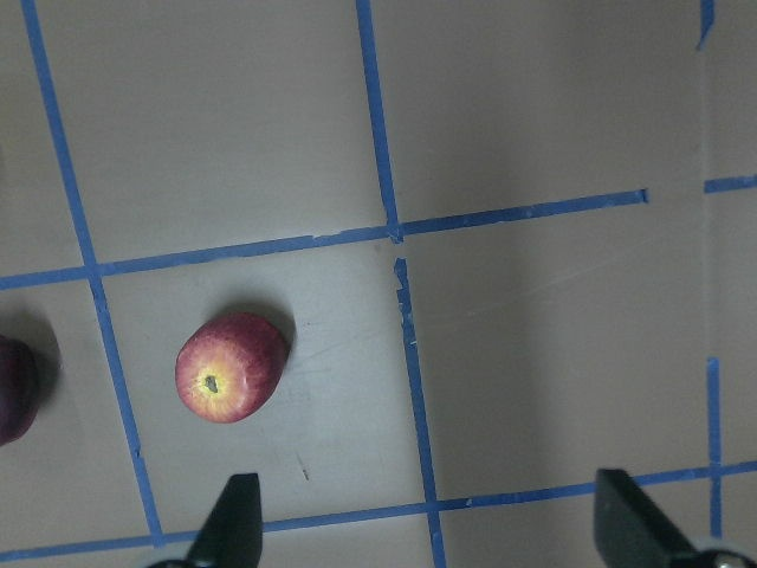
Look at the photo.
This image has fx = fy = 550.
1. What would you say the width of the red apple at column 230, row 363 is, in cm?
8
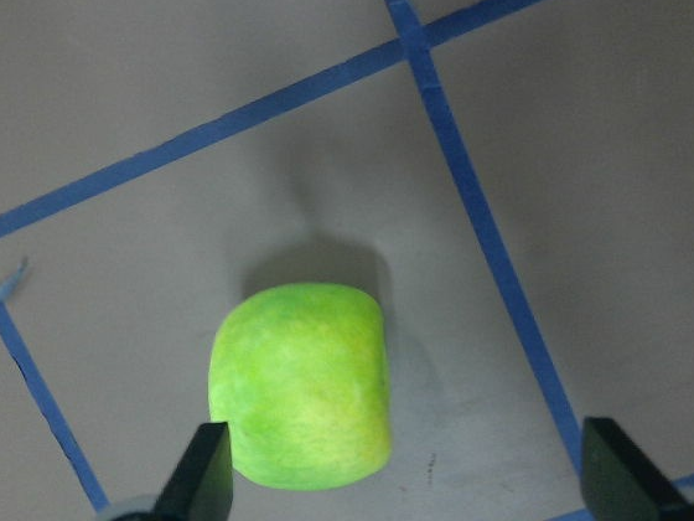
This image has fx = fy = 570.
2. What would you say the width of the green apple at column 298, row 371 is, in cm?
7
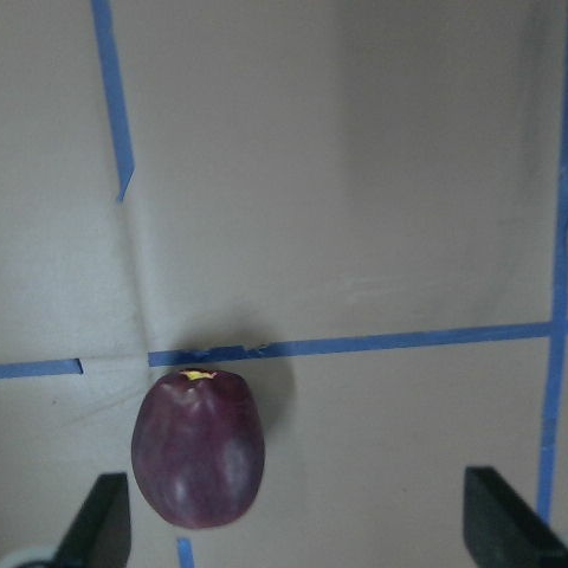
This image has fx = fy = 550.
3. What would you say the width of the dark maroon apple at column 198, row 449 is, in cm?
7
